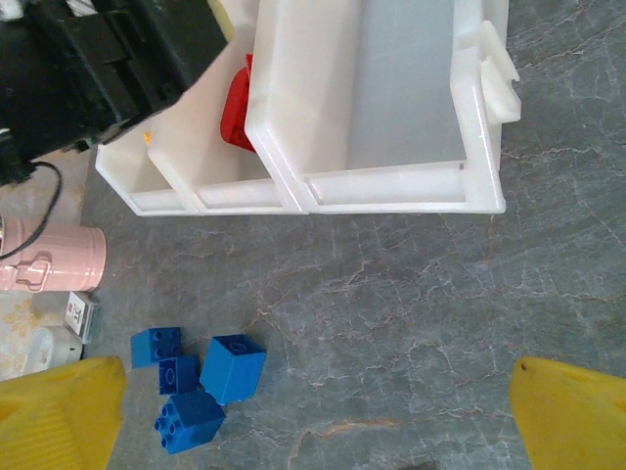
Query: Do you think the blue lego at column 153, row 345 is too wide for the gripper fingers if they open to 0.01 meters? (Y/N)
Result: Y
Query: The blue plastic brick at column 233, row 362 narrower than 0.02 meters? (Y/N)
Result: N
